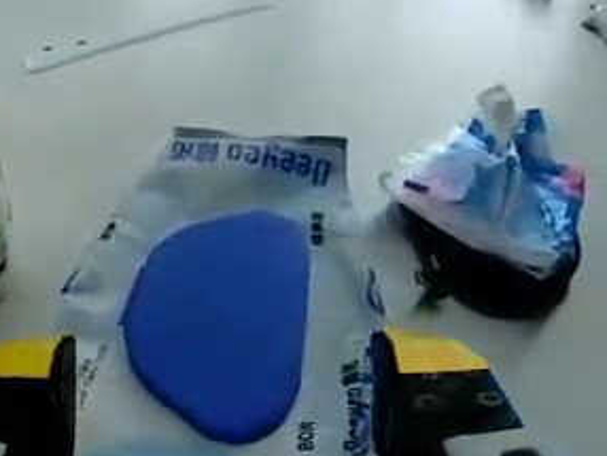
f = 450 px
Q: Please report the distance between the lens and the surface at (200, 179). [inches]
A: Its depth is about 8.9 inches.
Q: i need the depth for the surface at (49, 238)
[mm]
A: Estimated at 200 millimeters.
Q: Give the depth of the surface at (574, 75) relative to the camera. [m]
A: About 0.475 meters from the camera.
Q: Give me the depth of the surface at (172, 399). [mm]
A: Depth: 148 millimeters.
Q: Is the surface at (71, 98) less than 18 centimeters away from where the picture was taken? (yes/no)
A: No
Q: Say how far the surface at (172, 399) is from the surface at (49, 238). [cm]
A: I'd say 11.1 centimeters.
